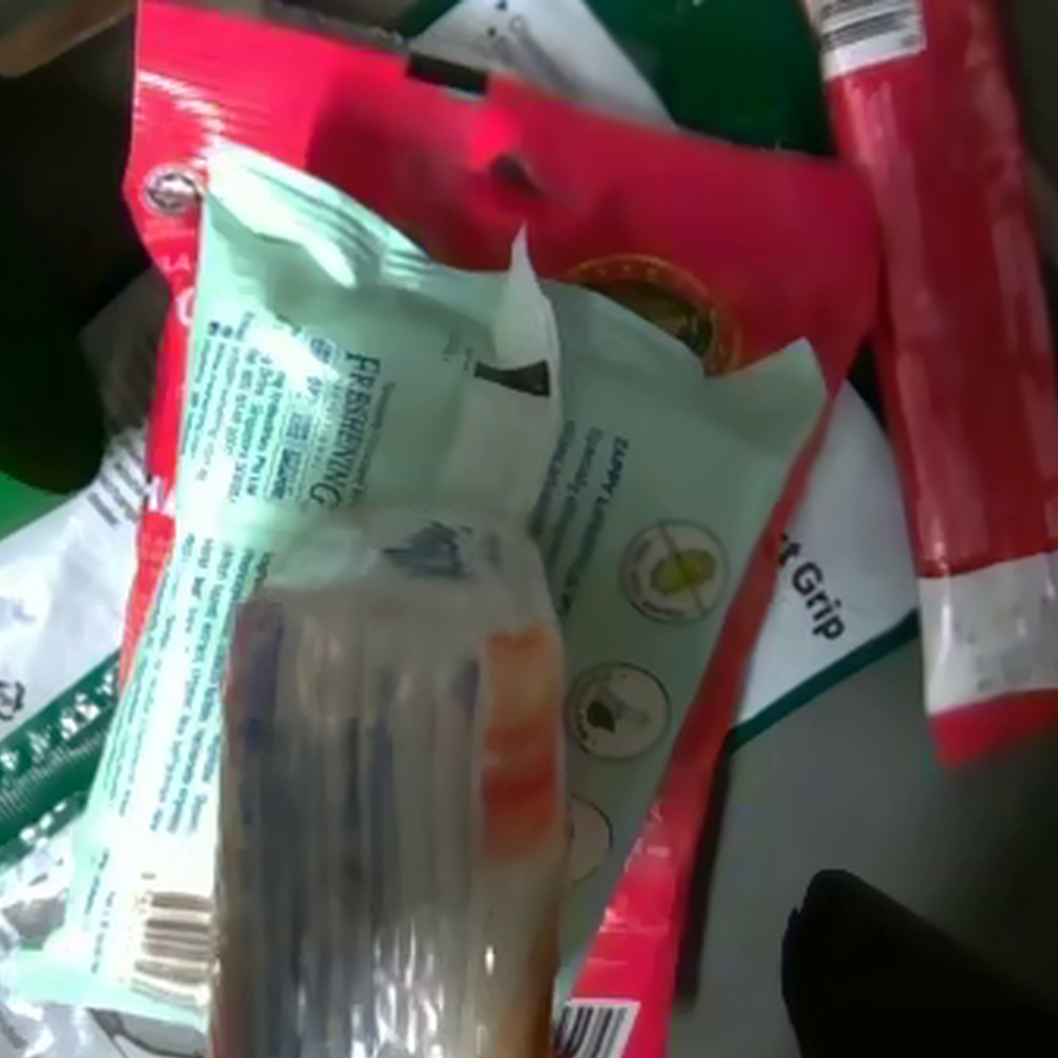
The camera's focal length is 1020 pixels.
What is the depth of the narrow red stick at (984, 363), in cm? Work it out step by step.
Physical size ~ 2.8 cm
Edge pixels: (884, 381), (1054, 352)
Size in the image = sqrt((1054 - 884)**2 + (381 - 352)**2) = 172 px
Depth = focal length * physical size / size in the image = 1020 * 2.8 / 172 = 16.6 cm
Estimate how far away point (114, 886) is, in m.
0.139
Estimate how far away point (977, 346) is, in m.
0.161
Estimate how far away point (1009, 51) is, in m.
0.160
